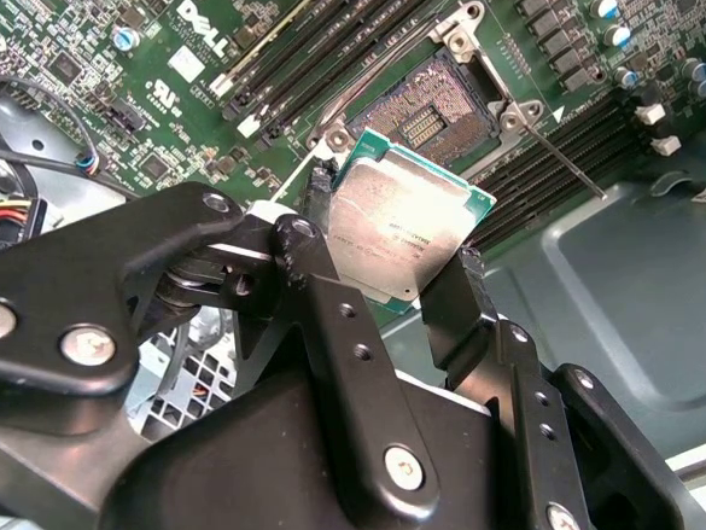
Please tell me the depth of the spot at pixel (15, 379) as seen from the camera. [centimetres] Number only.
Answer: 5.6
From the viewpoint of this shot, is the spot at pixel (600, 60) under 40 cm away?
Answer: yes
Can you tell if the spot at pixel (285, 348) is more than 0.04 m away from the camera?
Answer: yes
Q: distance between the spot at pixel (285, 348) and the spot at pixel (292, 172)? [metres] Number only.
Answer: 0.171
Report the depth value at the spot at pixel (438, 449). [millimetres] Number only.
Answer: 78
